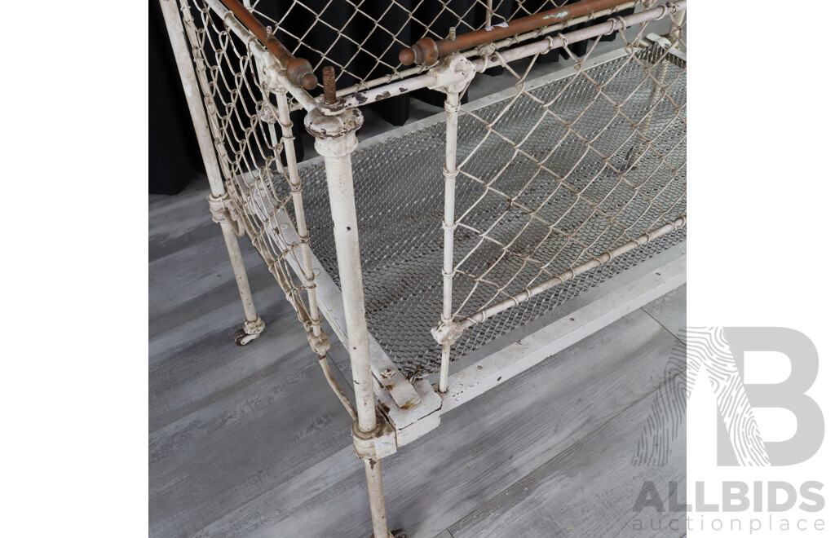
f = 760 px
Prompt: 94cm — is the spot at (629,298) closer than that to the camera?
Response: no

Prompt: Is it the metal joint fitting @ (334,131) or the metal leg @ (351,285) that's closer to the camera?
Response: the metal joint fitting

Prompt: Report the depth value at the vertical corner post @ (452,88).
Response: 94.3cm

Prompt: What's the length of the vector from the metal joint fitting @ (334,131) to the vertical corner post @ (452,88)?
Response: 16.0cm

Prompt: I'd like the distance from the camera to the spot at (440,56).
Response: 93.6cm

